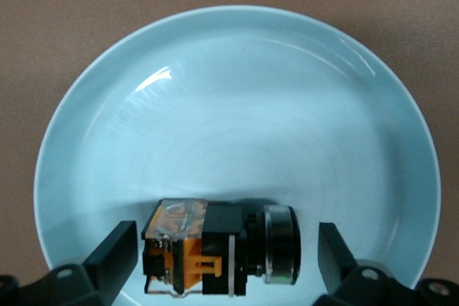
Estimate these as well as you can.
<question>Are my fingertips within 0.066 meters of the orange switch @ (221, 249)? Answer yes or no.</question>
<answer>yes</answer>
